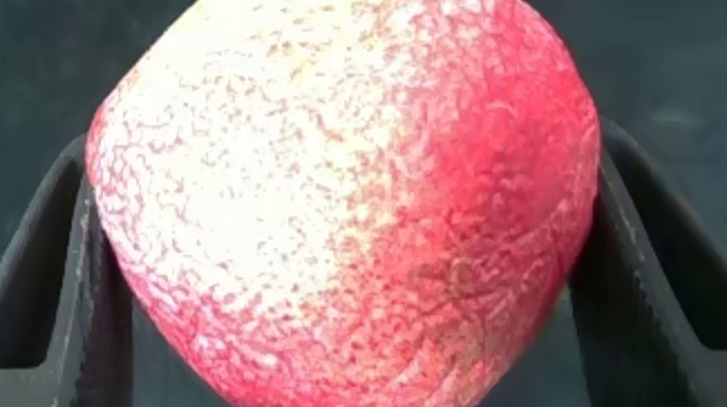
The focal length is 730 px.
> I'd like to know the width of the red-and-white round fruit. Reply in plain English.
I'd say 6.4 centimetres.
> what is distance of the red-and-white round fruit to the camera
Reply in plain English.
Close to 8.3 centimetres.
